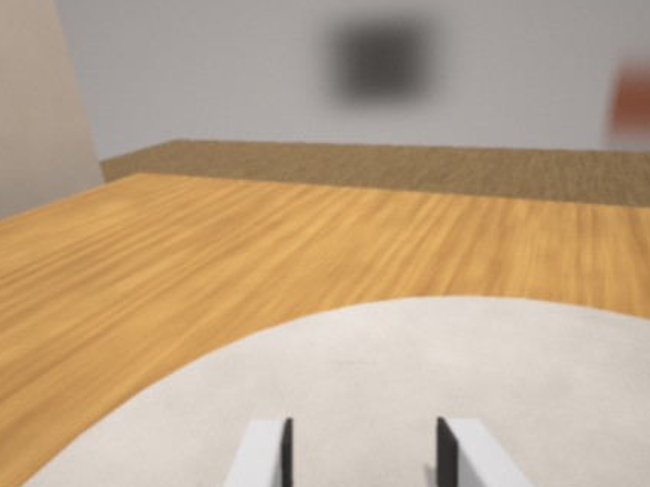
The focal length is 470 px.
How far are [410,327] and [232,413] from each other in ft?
0.249

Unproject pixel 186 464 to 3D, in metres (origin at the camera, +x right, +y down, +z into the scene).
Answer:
(-0.040, 0.064, 0.134)

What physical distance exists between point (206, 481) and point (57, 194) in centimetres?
48.9

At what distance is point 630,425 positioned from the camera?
0.141 metres

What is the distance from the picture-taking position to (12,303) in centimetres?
25.8

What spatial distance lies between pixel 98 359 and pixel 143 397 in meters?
0.060

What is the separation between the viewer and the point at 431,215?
335 mm

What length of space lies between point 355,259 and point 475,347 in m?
0.114

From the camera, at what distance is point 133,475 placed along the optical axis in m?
0.131

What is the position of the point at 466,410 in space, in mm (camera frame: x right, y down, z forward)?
(47, 55, 154)

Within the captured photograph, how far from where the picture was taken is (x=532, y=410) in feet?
0.496

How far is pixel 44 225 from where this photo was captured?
1.238 ft

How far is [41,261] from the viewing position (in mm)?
311

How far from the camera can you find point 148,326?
0.738ft

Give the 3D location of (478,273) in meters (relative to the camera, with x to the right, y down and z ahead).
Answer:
(0.082, 0.016, 0.249)

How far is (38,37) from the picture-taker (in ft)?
1.604
